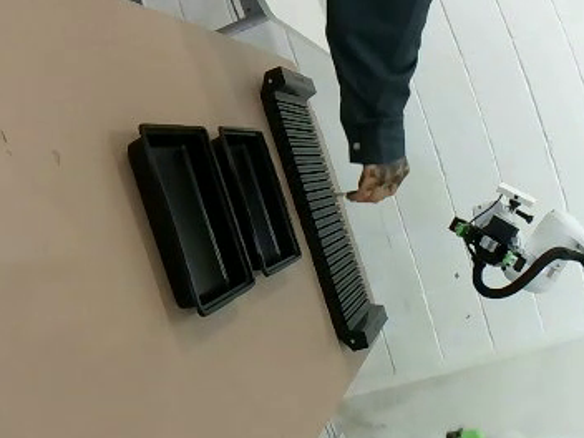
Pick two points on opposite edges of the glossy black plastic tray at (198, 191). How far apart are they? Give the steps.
True span ≈ 18.9 cm
Opposite edges: (162, 126), (220, 307)
Span in the image = √((220 − 162)² + (307 − 126)²) = 190 px
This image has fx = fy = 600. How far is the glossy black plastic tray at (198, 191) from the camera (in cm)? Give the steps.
Distance from the camera = focal length × true span / span in the image = 600 × 18.9 / 190 = 59.7 cm
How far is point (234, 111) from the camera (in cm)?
81.8
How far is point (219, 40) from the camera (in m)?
0.839
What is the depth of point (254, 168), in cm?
80.6
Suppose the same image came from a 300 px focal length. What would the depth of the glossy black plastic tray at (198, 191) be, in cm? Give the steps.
Distance from the camera = focal length × true span / span in the image = 300 × 18.9 / 190 = 29.8 cm
